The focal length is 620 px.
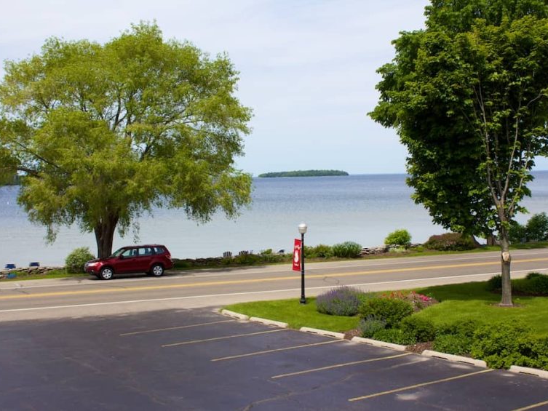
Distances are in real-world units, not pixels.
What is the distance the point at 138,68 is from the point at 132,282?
11772mm

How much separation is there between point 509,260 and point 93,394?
1360 centimetres

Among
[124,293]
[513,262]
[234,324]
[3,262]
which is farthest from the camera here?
[3,262]

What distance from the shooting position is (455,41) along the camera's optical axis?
1942 cm

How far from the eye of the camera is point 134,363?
1473 cm

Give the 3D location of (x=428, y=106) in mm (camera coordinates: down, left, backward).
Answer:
(-3248, -5064, -20230)

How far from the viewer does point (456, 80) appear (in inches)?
767

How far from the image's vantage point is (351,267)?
35.3 metres

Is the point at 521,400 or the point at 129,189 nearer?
the point at 521,400

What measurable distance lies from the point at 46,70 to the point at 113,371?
25.1 metres

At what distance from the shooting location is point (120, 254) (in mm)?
32095

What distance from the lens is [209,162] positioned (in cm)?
3577

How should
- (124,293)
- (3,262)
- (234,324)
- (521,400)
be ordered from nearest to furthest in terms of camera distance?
(521,400) < (234,324) < (124,293) < (3,262)

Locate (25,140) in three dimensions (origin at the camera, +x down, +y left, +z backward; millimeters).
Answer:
(-3462, 13305, -33246)

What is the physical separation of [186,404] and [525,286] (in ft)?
51.5

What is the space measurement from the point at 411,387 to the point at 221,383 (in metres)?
3.88

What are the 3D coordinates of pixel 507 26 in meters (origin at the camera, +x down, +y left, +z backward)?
(-5.98, -7.81, -20.57)

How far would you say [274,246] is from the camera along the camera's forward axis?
59.6 metres

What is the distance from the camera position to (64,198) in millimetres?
31098

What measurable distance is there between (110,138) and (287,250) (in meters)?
28.1

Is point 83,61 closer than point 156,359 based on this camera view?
No

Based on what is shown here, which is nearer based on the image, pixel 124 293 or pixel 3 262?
pixel 124 293

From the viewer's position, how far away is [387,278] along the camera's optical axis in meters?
29.7
